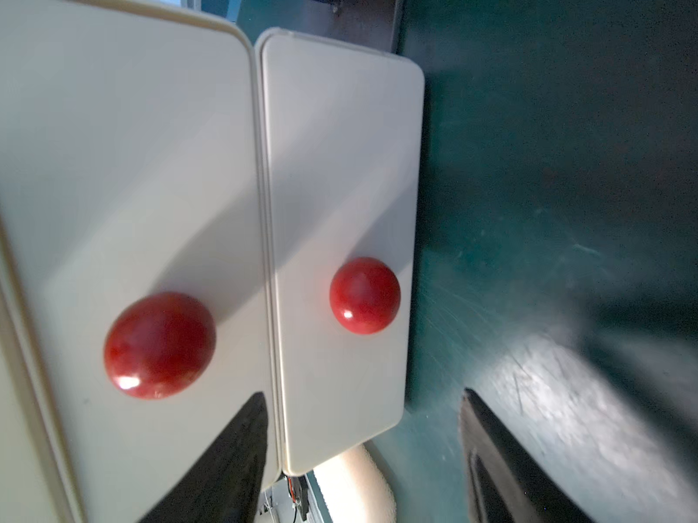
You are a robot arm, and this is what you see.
depth order point 227,386 vs point 654,288 - farther: point 227,386
camera range to point 448,235: 13.1 cm
point 29,442 camera range: 9.6 cm
distance from camera to point 587,63: 7.8 cm
